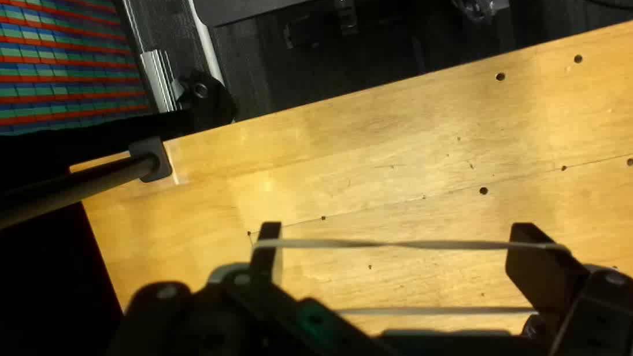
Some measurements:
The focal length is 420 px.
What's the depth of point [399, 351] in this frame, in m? Close to 0.087 metres.
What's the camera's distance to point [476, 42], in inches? 55.4 inches from the camera.
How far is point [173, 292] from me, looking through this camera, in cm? 10.7 centimetres or so.
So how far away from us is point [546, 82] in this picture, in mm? The camera is 492 millimetres from point [546, 82].
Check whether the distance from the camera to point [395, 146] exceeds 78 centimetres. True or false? False.
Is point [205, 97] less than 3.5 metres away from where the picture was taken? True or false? True.
